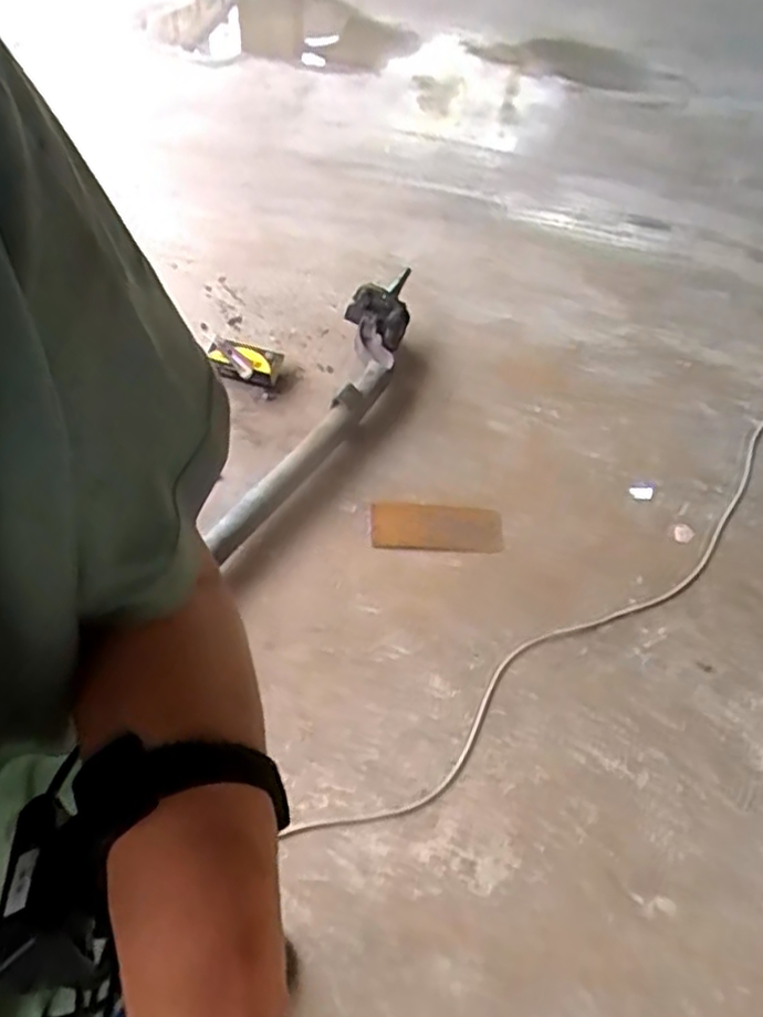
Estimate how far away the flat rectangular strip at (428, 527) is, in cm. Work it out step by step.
Edges: (369, 525), (502, 531)
Real span ~ 29.2 cm
Apparent span = sqrt((502 - 369)**2 + (531 - 525)**2) = 133 px
Focal length ~ 760 px
Depth = focal length * real span / apparent span = 760 * 29.2 / 133 = 166.9 cm
